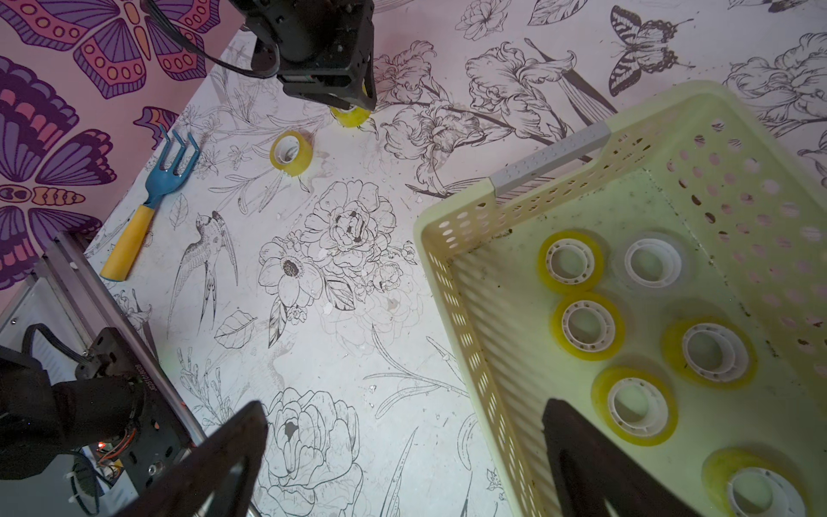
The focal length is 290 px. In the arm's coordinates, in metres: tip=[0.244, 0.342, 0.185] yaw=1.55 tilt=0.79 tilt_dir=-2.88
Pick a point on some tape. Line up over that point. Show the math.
Tape: at (650, 429)
Where the gripper would land: (461, 375)
Offset right in the image: about 0.133 m
Offset up in the image: about -0.029 m
Image right, in the arm's axes = (cos(yaw), sin(yaw)) = (cos(1.55), sin(1.55)) = (0.021, 1.000)
Image up, in the arm's axes = (-sin(yaw), cos(yaw)) = (-1.000, 0.021)
Move = offset right * image right + offset up * image up = 0.133 * (0.021, 1.000) + (-0.029) * (-1.000, 0.021) = (0.032, 0.132) m
New position = tip + move = (0.244, 0.342) + (0.032, 0.132) = (0.276, 0.474) m
Length of the move = sqrt(0.032^2 + 0.132^2) = 0.136 m
Already lined up (within 0.02 m)? 0.136 >= 0.02, so no
